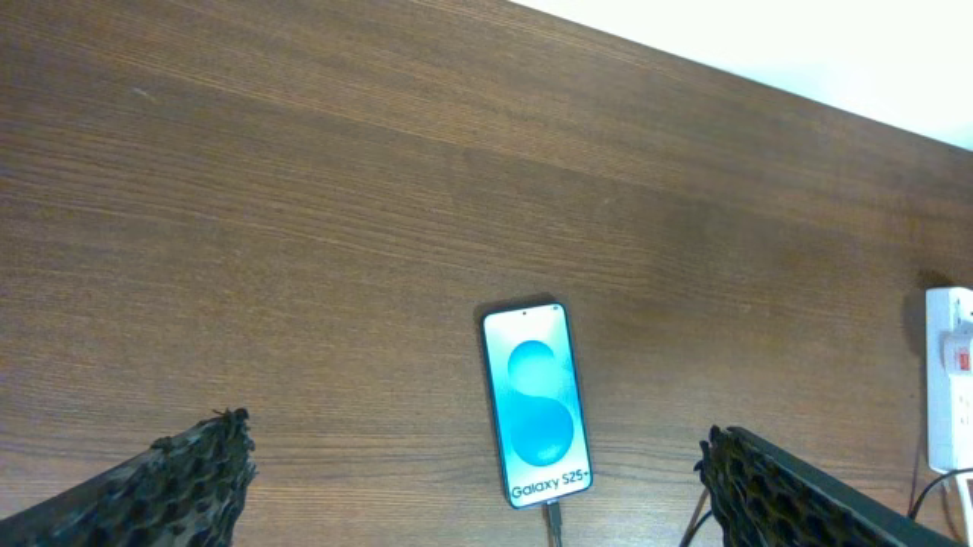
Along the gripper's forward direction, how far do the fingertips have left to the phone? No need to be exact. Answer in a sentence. Moving straight along its axis, the tool tip reaches the level of the phone after 10 inches.
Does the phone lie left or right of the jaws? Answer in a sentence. To center on the phone, the arm must translate right.
